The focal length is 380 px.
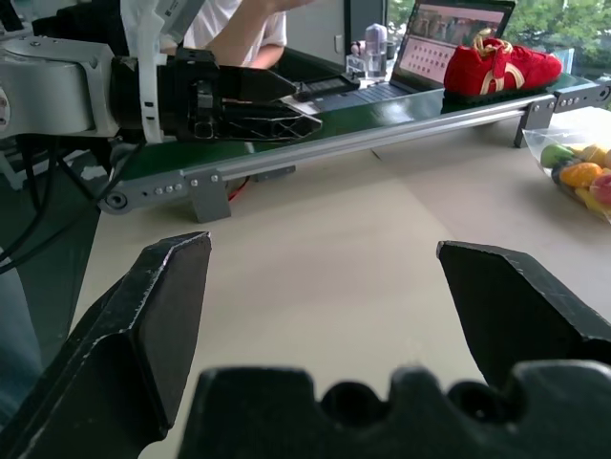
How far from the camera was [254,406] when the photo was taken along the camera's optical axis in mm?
45

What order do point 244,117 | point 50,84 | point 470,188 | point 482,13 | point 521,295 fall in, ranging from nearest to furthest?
point 521,295
point 50,84
point 244,117
point 470,188
point 482,13

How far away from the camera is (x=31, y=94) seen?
0.729 feet

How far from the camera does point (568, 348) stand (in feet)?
0.199

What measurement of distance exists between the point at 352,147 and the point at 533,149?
22.3 cm

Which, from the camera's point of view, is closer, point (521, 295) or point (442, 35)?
point (521, 295)

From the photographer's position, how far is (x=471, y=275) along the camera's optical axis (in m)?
0.088

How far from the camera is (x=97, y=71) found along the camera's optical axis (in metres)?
0.234

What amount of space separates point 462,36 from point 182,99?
2.116 feet

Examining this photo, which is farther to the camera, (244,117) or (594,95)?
(594,95)

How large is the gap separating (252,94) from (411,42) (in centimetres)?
67.8

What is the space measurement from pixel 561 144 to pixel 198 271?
494 millimetres

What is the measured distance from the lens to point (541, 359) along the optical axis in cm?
6.6

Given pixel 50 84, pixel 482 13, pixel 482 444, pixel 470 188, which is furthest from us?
pixel 482 13

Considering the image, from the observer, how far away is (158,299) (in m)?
0.066

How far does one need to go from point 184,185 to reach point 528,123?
44.4 cm

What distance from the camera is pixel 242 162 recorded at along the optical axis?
1.335 ft

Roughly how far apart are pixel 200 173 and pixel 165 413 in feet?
1.166

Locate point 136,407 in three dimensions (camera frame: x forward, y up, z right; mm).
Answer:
(64, -31, -28)

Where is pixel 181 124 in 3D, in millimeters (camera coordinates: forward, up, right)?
(265, 72, -84)

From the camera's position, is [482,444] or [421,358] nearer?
[482,444]

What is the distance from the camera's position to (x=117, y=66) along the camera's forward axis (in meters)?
0.249

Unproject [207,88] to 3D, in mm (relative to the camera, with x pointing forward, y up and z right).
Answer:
(256, 94, -64)
